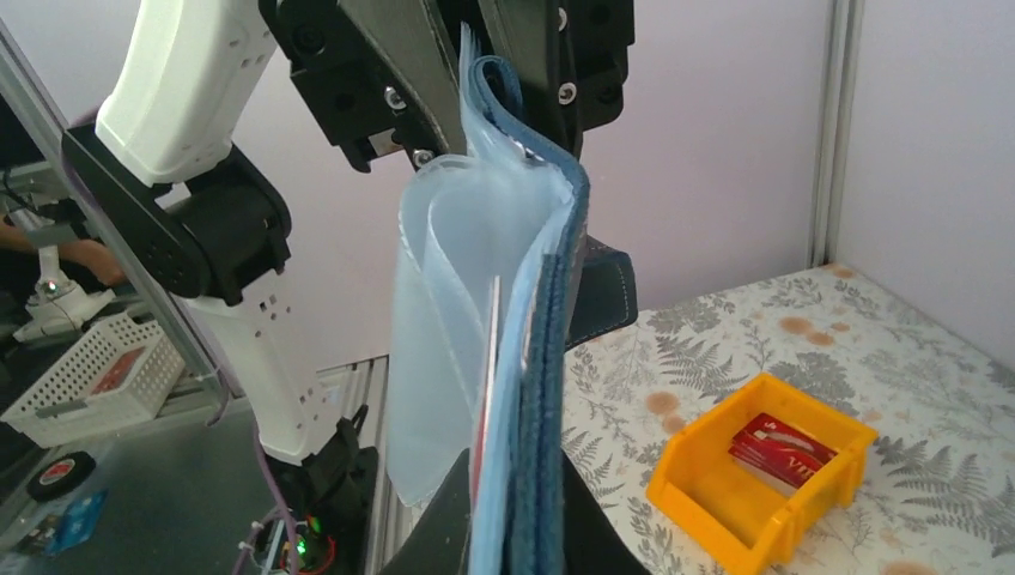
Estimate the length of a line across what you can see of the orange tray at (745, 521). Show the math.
True size: about 18.3 cm
Edges: (696, 541), (823, 403)
Apparent size = sqrt((823 - 696)^2 + (541 - 403)^2) = 188 px
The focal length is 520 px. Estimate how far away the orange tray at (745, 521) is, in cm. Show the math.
Distance from the camera = focal length * true size / apparent size = 520 * 18.3 / 188 = 50.6 cm
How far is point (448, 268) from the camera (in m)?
0.10
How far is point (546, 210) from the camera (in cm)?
9.6
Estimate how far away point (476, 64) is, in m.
0.11
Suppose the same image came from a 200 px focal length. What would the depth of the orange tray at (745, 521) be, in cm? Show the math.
Distance from the camera = focal length * true size / apparent size = 200 * 18.3 / 188 = 19.5 cm
